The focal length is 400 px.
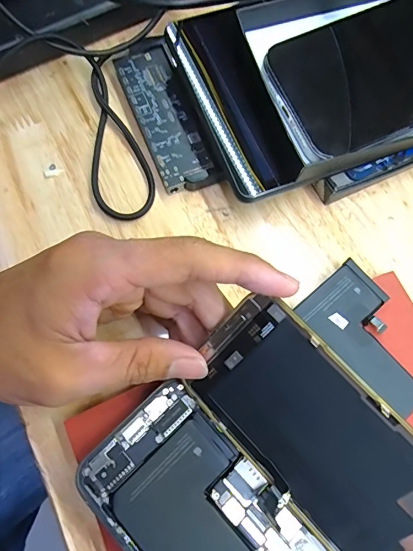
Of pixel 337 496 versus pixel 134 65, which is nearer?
pixel 337 496

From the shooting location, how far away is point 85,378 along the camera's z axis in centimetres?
15.8

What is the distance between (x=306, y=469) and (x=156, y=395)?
0.076 meters

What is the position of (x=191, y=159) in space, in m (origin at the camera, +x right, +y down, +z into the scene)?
(-0.009, -0.069, 0.237)

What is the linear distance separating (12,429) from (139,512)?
182 mm

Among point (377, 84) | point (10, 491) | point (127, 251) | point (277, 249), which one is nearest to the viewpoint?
point (127, 251)

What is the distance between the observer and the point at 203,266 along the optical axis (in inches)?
5.96

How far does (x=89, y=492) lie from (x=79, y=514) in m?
0.022

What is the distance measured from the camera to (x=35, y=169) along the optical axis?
0.243 m

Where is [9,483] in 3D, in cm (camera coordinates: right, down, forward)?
(-16.6, 17.5, 33.3)

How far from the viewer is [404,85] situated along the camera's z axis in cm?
27.3

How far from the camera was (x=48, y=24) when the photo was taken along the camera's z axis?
0.807ft

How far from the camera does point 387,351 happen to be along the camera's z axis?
20.9 centimetres

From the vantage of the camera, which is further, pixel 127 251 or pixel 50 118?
pixel 50 118

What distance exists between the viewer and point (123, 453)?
187mm

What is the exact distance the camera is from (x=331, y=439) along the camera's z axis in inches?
6.50

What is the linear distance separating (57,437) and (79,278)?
4.03 inches

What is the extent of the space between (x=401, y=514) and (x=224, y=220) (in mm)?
165

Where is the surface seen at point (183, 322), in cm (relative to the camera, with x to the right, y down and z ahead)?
(-1.1, 2.3, 19.3)

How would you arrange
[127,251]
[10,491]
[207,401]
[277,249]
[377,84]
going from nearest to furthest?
1. [127,251]
2. [207,401]
3. [277,249]
4. [377,84]
5. [10,491]

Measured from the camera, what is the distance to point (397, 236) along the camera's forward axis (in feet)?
0.781

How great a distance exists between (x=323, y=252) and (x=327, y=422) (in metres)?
0.104
